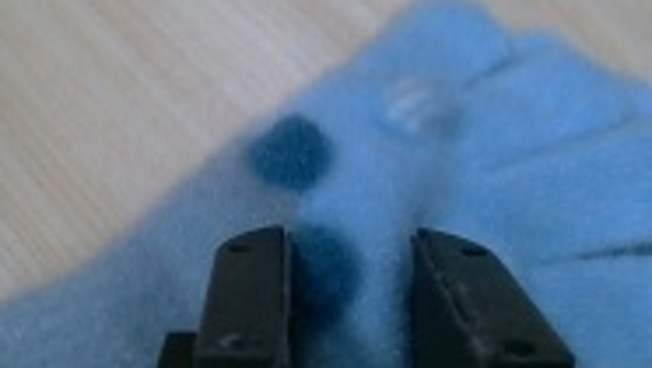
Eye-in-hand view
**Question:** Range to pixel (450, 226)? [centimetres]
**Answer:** 11.7 centimeters.

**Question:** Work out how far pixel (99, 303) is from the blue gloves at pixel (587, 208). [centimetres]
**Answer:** 7.5 centimeters.

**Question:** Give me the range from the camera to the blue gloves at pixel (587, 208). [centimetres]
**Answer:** 11.8 centimeters.

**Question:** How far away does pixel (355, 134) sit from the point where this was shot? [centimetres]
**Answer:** 12.6 centimeters.

